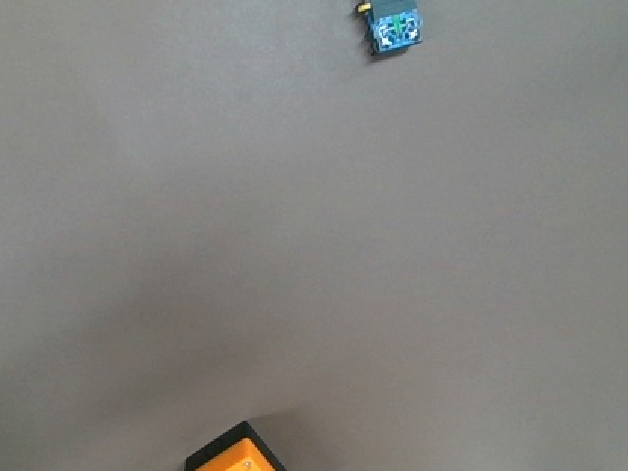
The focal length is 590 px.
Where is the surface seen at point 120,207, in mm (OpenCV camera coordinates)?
(-160, -23, 469)

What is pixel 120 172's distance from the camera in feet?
1.52

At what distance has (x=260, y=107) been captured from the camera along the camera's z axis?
47.2 cm

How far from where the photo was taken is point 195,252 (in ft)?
1.60

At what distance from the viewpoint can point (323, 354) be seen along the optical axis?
1.713 feet

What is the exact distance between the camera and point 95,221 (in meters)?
0.47

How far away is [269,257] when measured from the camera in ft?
1.63

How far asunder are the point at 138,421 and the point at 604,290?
1.437 ft

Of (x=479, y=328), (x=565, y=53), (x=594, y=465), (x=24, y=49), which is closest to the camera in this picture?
(x=24, y=49)

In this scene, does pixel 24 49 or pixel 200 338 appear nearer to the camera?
pixel 24 49

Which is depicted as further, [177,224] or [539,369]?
[539,369]

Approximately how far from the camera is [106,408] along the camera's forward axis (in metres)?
0.50

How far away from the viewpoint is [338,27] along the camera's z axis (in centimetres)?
46.9

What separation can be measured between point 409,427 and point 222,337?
199 millimetres

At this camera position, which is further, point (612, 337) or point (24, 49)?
point (612, 337)

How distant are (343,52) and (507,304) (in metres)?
0.26

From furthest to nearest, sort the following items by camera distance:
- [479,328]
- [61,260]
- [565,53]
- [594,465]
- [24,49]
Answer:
[594,465]
[479,328]
[565,53]
[61,260]
[24,49]

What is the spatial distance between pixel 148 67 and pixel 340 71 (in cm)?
15.0

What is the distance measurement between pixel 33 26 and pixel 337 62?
23.4 cm

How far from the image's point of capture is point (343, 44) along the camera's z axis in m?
0.47

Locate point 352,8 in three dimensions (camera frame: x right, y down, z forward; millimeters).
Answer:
(28, -175, 468)

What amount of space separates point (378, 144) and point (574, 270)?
0.701ft

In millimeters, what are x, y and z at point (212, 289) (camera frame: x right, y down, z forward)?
(-88, 46, 494)
